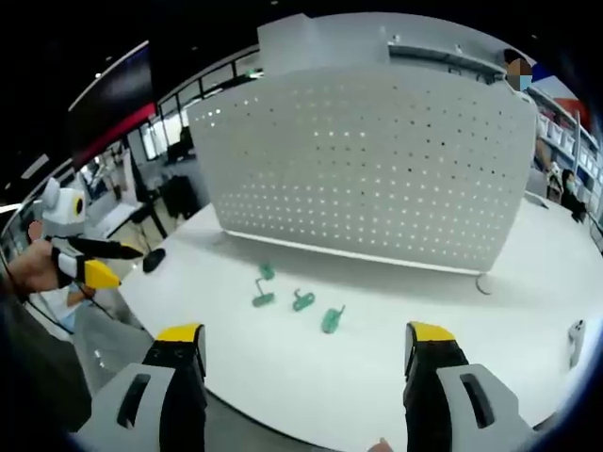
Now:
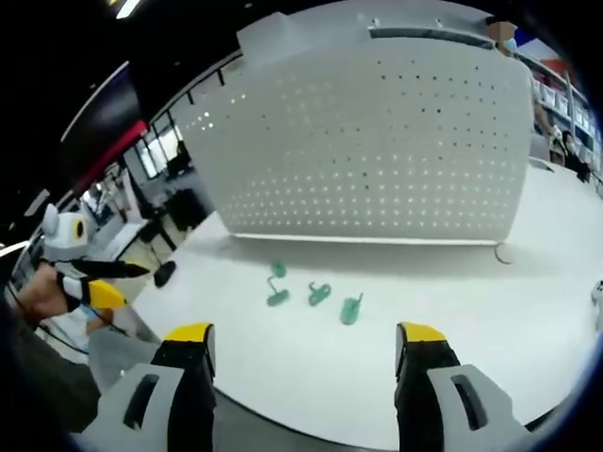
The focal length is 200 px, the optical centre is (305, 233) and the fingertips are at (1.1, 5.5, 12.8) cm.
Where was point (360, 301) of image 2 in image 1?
[341, 313]
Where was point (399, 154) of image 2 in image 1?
[398, 179]
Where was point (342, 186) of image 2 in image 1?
[339, 202]
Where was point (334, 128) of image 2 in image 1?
[340, 145]
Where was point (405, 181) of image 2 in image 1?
[400, 205]
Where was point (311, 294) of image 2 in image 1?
[295, 300]
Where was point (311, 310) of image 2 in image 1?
[294, 315]
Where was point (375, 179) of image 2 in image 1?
[371, 199]
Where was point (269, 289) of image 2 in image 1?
[256, 290]
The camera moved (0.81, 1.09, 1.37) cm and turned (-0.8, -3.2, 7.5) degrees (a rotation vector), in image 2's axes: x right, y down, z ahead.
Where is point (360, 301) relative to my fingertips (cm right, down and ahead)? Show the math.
In image 1: (341, 313)
Lens distortion: small
Corrected for the turn = (341, 313) rotated by (0.8, 3.2, -7.5) degrees = (362, 305)
Shift in y = 305 - 301 = 4 px, too small to triangulate
Estimated depth ≈ 30.2 cm
Right of the camera ≈ 8.9 cm
Down from the camera ≈ 11.1 cm
Offset = (right, down, depth) - fingertips = (8.9, 11.1, 30.2) - (1.1, 5.5, 12.8) = (7.8, 5.6, 17.4) cm
Between the fingers? no
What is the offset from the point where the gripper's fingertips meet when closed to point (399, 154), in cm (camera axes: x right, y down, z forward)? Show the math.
In image 1: (398, 179)
Lens distortion: too large to triangulate
Estimated depth ≈ 26.9 cm
Right of the camera ≈ 14.7 cm
Down from the camera ≈ -12.2 cm
Offset = (right, down, depth) - fingertips = (14.7, -12.2, 26.9) - (1.1, 5.5, 12.8) = (13.6, -17.7, 14.1) cm
Between the fingers? no
